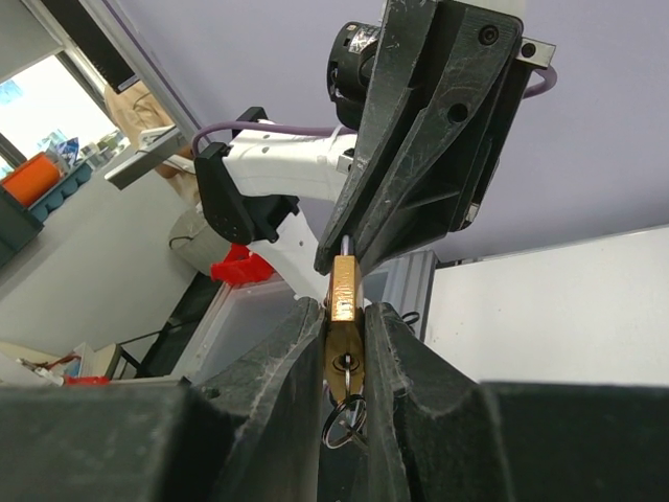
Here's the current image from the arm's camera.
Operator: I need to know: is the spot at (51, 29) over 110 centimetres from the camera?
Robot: yes
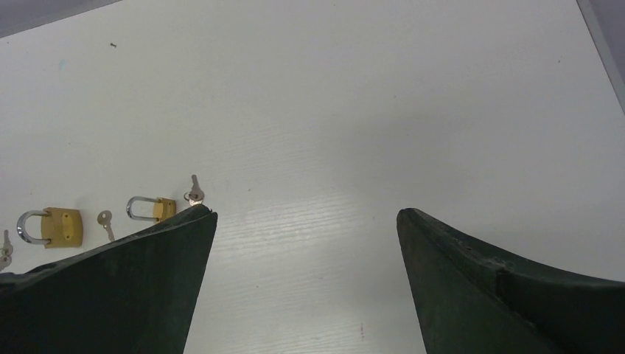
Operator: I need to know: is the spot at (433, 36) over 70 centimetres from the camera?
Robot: no
